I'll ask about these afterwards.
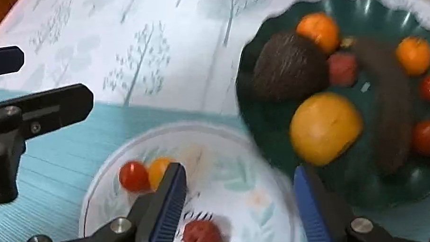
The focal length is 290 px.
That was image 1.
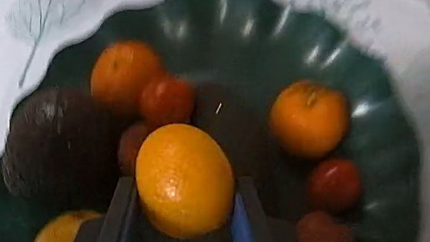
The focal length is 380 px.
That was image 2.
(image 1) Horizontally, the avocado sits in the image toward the right.
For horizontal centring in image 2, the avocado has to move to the right.
